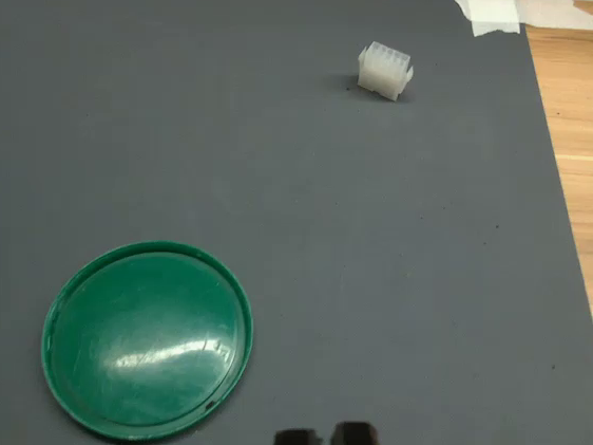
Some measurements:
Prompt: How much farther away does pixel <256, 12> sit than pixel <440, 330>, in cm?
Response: 11.1 centimeters behind.

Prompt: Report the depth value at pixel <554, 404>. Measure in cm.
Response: The camera is 27.3 centimeters from pixel <554, 404>.

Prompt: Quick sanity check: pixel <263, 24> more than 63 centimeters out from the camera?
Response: No

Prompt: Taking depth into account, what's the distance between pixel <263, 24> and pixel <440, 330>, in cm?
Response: Roughly 21.6 centimeters.

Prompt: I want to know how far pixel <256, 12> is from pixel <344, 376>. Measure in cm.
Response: Best guess: 23.7 centimeters.

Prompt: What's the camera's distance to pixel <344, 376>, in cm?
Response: 27.4 centimeters.

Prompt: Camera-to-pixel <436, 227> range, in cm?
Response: I'd estimate 31.9 centimeters.

